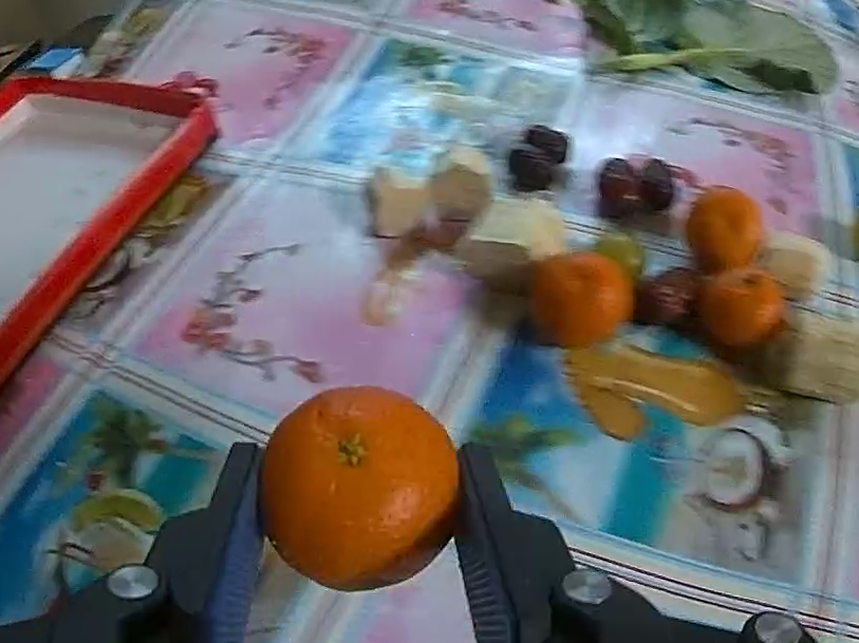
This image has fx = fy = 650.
Width of the orange at (359, 485) please. Measure in inches.

Around 1.3 inches across.

What's the range from the camera to the red-rimmed white tray (inches)?

The camera is 14.0 inches from the red-rimmed white tray.

Along the viewing direction, how far away is the orange at (359, 485) (inches)?

Depth: 4.0 inches.

